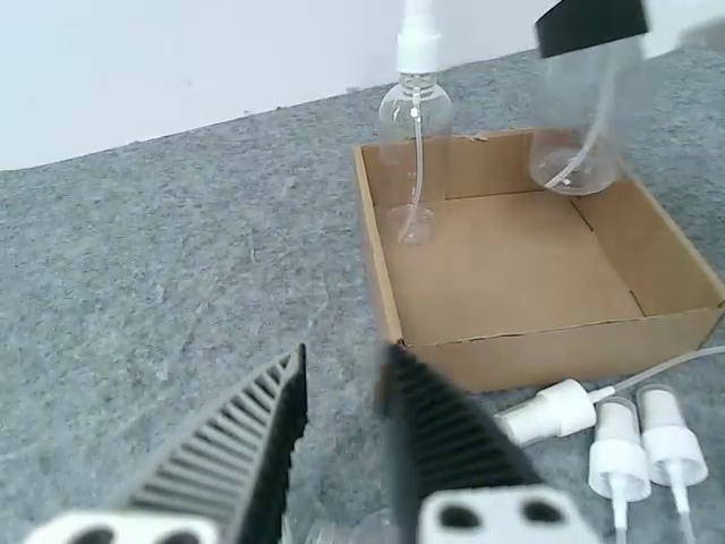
What depth does the camera see the spot at (x=28, y=302) at, in inches? Seen from the camera, the spot at (x=28, y=302) lies at a depth of 13.6 in.
For this image, is the spot at (x=504, y=260) less than 8 in away from the camera? Answer yes or no. No.
Which one is deeper in the image, the spot at (x=69, y=70) or the spot at (x=125, y=461)? Depth comparison of the spot at (x=125, y=461) and the spot at (x=69, y=70): the farther is the spot at (x=69, y=70).
Is the separation between the spot at (x=300, y=365) and the camera under 8 in? Answer yes or no. Yes.
